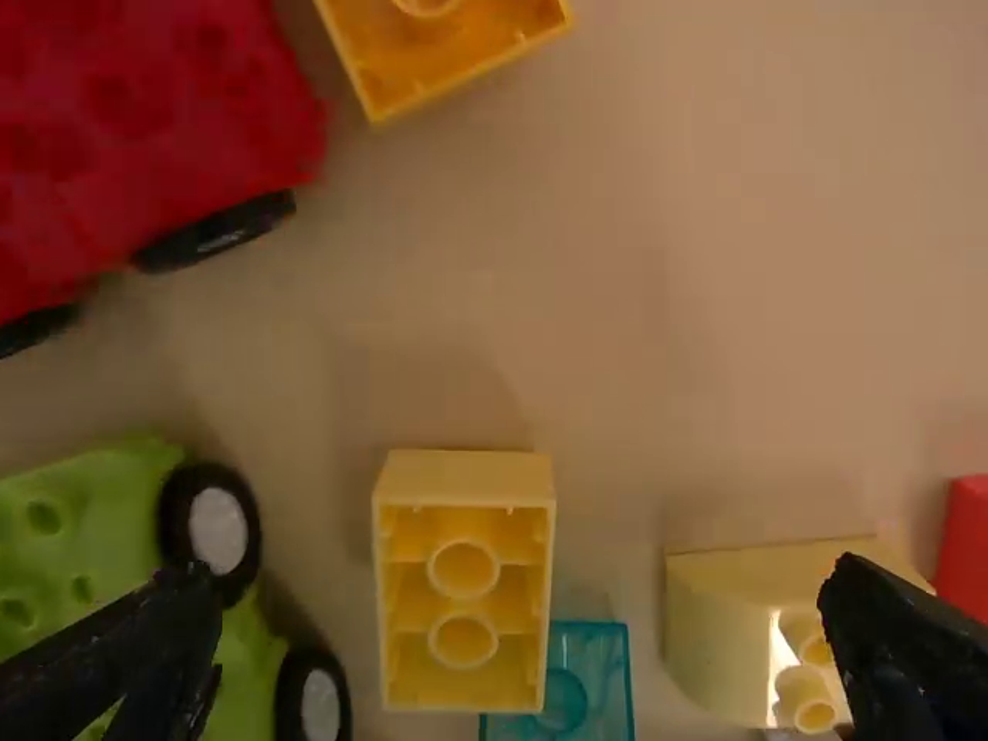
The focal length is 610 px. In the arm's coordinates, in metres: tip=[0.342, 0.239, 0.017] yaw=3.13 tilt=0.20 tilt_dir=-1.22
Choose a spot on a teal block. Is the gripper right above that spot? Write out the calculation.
Teal block: at (595, 680)
Going straight down, the gripper lands at: (516, 538)
Error right in the picture ≈ 0.016 m
Error up in the picture ≈ -0.040 m
Picture right, in the arm's axes = (cos(yaw), sin(yaw)) = (cos(3.13), sin(3.13)) = (-1.000, 0.012)
Picture up, in the arm's axes = (-sin(yaw), cos(yaw)) = (-0.012, -1.000)
Move = error right × picture right + error up × picture up = 0.016 × (-1.000, 0.012) + (-0.040) × (-0.012, -1.000) = (-0.016, 0.040) m
Goal = tip + move = (0.342, 0.239) + (-0.016, 0.040) = (0.326, 0.279) m
Distance to move = √((-0.016)² + 0.040²) = 0.043 m
Lined up (within 0.02 m)? 0.043 ≥ 0.02, so no
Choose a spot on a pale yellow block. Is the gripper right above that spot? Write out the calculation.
Pale yellow block: at (757, 633)
Going straight down, the gripper lands at: (516, 538)
Error right in the picture ≈ 0.049 m
Error up in the picture ≈ -0.026 m
Picture right, in the arm's axes = (cos(yaw), sin(yaw)) = (cos(3.13), sin(3.13)) = (-1.000, 0.012)
Picture up, in the arm's axes = (-sin(yaw), cos(yaw)) = (-0.012, -1.000)
Move = error right × picture right + error up × picture up = 0.049 × (-1.000, 0.012) + (-0.026) × (-0.012, -1.000) = (-0.049, 0.027) m
Goal = tip + move = (0.342, 0.239) + (-0.049, 0.027) = (0.293, 0.266) m
Distance to move = √((-0.049)² + 0.027²) = 0.056 m
Lined up (within 0.02 m)? 0.056 ≥ 0.02, so no
